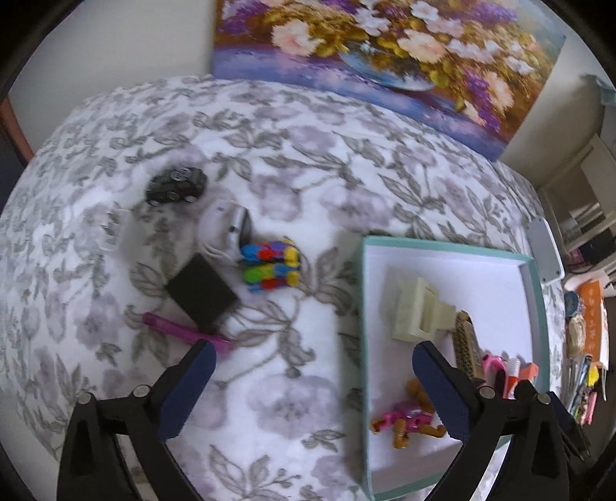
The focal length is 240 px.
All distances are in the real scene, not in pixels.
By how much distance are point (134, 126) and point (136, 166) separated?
136mm

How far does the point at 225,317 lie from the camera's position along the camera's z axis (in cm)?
16.8

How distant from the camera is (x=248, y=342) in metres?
0.179

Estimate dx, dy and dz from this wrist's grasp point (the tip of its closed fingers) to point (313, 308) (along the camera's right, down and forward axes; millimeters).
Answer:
(2, -4, 66)

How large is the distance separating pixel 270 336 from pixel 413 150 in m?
0.313

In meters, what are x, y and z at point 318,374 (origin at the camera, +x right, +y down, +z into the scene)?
(0.005, 0.083, 0.179)

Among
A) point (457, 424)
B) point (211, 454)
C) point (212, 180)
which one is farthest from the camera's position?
point (212, 180)

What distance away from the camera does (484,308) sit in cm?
22.1

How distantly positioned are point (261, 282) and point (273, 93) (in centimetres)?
32.1

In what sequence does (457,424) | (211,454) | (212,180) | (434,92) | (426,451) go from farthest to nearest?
(434,92), (212,180), (426,451), (211,454), (457,424)

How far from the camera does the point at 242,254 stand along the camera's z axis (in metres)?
0.190

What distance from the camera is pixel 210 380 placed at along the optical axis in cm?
16.3

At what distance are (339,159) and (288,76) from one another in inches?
8.69

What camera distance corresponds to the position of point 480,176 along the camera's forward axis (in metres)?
0.311

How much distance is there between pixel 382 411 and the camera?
17.1cm

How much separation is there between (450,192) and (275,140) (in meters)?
0.242

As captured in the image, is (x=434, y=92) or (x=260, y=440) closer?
(x=260, y=440)

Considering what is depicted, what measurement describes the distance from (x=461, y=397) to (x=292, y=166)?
249 millimetres

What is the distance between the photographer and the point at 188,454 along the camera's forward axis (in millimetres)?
134

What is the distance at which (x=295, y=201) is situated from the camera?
0.752ft

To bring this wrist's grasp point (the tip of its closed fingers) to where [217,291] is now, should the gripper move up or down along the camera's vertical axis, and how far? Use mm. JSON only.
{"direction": "up", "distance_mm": 20}

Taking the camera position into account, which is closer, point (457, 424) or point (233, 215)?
point (457, 424)

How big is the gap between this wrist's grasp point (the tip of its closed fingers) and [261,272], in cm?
6.3

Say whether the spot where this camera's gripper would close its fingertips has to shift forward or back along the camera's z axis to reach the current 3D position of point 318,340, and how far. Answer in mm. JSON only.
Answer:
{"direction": "forward", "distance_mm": 58}

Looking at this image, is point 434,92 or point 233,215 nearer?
point 233,215

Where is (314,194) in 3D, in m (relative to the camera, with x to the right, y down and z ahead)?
(0.003, -0.078, 0.234)

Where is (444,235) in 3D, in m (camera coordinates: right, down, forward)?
(0.156, -0.042, 0.244)
